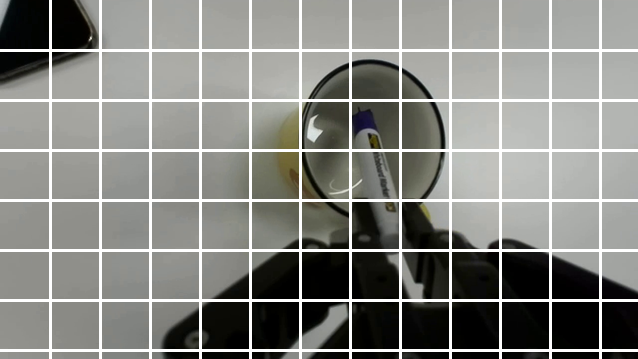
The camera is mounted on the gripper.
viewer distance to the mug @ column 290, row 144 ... 0.232m
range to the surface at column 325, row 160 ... 0.284m
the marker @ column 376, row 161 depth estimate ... 0.185m
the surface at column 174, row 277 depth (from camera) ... 0.258m
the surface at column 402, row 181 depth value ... 0.248m
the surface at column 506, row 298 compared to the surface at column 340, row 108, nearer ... The surface at column 506, row 298
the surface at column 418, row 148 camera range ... 0.244m
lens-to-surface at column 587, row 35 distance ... 0.394m
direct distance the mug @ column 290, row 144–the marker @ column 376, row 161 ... 0.068m
